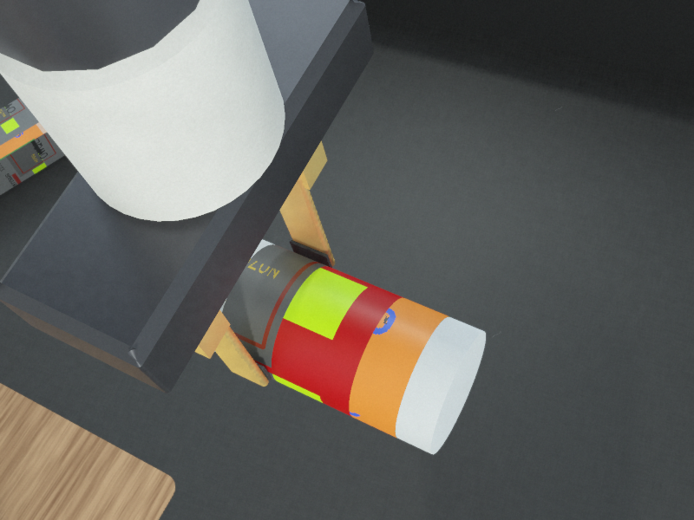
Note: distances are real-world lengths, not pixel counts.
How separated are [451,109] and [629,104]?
14.5cm

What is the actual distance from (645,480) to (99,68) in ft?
1.650

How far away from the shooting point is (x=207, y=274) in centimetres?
23.4

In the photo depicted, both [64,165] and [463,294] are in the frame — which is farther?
[64,165]

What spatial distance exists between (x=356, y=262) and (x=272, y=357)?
31.0cm

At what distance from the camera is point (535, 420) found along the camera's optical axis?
592 mm

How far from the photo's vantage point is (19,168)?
675 mm

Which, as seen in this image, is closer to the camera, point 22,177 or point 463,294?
point 463,294

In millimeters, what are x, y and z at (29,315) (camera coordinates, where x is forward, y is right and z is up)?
(234, -86, -15)

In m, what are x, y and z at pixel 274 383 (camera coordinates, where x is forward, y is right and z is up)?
(0.609, -0.051, -0.087)

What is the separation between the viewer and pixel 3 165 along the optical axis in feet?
2.168

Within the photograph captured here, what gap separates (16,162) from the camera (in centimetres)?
66.7

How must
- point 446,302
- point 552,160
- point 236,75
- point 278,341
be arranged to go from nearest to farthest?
point 236,75
point 278,341
point 446,302
point 552,160

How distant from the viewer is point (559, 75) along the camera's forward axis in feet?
2.360

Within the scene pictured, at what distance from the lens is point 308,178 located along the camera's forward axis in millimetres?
308

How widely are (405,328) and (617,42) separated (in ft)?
1.535

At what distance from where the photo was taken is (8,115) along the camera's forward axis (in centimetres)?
67.2

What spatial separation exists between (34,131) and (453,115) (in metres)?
0.330

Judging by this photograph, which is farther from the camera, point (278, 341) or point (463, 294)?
point (463, 294)

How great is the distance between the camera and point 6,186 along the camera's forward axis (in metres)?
0.680

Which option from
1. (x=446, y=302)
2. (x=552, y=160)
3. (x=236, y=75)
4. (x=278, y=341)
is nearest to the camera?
(x=236, y=75)

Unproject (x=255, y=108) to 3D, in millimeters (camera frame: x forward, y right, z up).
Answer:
(216, -23, 38)

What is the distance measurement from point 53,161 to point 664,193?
483 millimetres
